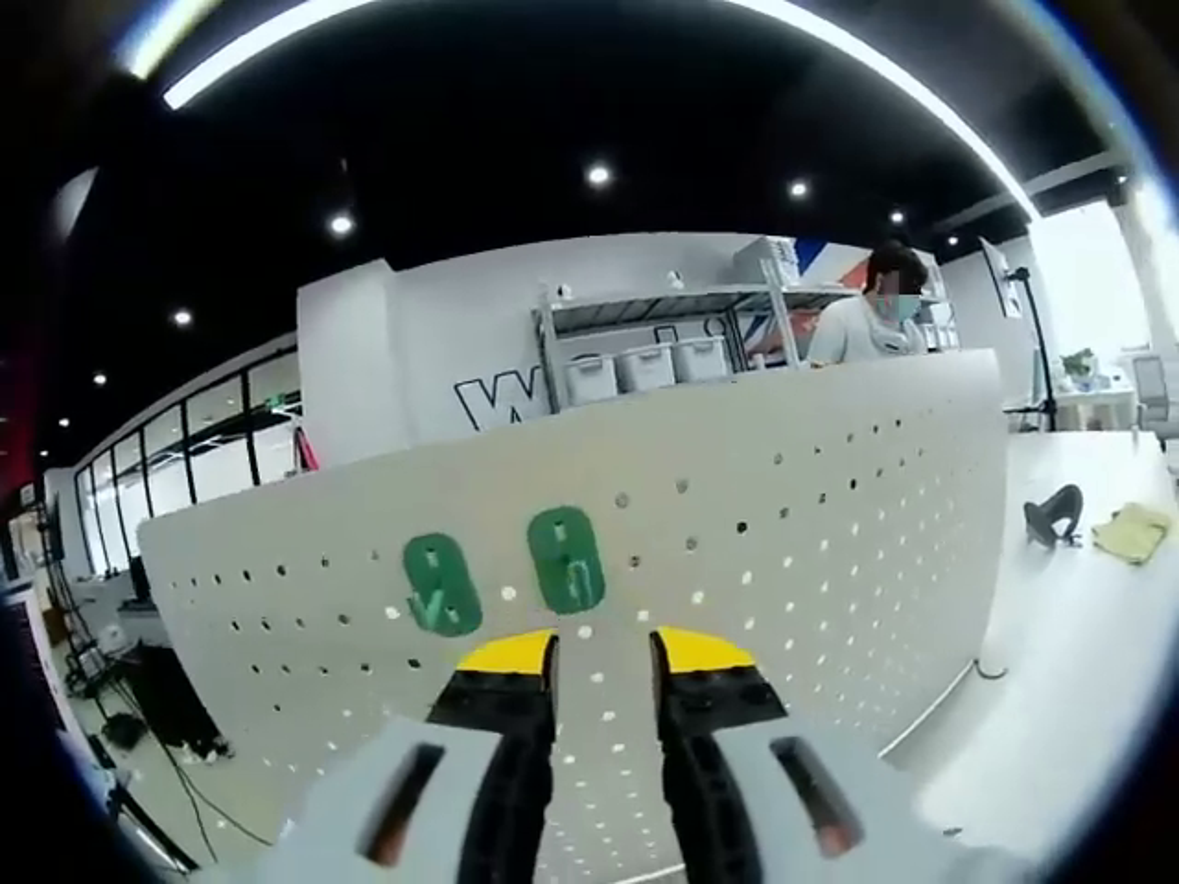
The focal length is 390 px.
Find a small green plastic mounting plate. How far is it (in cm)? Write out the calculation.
Position in the image: (562, 544)
Opposite edges: (536, 568), (597, 552)
Size in the image = √((597 − 536)² + (568 − 552)²) = 63 px
Physical size ≈ 2.5 cm
Depth = focal length × physical size ÷ size in the image = 390 × 2.5 ÷ 63 = 15.5 cm
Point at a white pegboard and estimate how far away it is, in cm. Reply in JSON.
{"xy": [807, 516], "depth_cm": 17.1}
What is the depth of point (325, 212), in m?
1.82
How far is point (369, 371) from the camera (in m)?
2.10
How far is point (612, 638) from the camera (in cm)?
15.3
